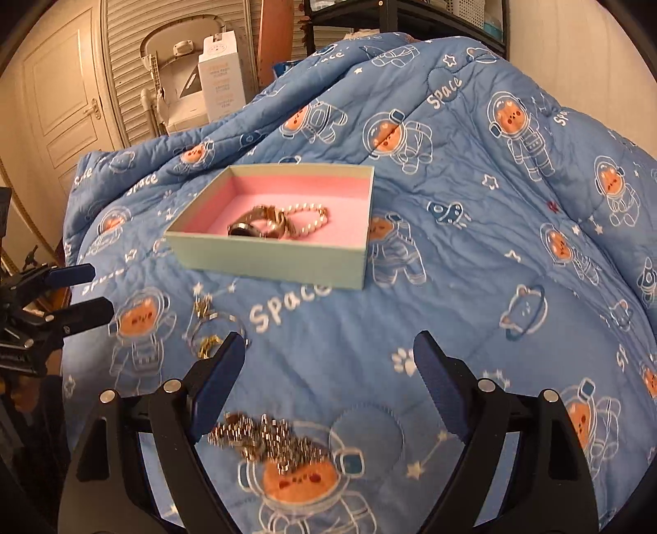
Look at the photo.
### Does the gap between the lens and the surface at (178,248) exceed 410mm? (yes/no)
No

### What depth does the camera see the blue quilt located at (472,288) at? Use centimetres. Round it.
It's 21cm away.

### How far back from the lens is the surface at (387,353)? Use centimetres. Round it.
The surface at (387,353) sits about 18cm away.

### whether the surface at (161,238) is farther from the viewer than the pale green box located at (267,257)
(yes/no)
Yes

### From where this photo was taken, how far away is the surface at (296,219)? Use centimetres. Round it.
About 29cm.

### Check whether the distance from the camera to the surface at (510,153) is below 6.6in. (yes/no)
No

